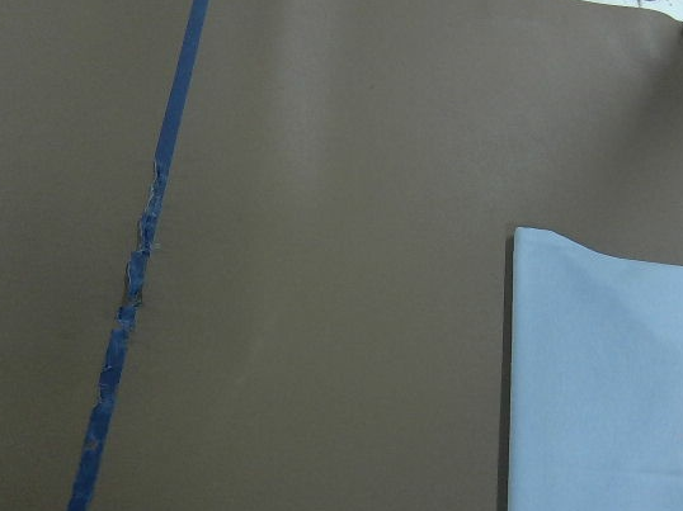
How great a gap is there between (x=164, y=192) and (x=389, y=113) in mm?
151

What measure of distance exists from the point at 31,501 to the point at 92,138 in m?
0.199

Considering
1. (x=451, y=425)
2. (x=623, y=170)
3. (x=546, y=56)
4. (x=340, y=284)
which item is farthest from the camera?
(x=546, y=56)

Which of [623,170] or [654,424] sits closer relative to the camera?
[654,424]

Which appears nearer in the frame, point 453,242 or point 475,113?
point 453,242

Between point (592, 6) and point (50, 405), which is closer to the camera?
point (50, 405)

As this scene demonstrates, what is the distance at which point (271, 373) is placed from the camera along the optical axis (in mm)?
318

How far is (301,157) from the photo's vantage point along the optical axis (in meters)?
0.369

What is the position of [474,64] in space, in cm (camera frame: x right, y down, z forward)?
(9.3, -13.4, 41.5)

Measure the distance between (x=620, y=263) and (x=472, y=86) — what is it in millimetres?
154

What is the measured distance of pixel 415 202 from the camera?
1.209 ft

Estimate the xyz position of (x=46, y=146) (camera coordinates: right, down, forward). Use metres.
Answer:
(-0.169, -0.063, 0.349)

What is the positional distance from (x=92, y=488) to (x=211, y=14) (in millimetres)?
296

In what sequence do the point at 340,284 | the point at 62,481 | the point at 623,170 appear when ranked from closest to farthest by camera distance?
the point at 62,481, the point at 340,284, the point at 623,170

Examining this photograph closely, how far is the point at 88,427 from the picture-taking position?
0.296 m

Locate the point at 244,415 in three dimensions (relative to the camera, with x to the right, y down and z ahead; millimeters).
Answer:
(-51, 84, 308)

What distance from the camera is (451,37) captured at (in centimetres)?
42.1

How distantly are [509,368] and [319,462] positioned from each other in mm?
121

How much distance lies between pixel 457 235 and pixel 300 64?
15.3 cm

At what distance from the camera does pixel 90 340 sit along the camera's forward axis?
0.312m

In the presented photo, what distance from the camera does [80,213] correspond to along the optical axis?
337mm

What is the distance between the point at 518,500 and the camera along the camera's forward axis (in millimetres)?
308

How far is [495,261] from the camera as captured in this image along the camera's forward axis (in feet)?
1.184
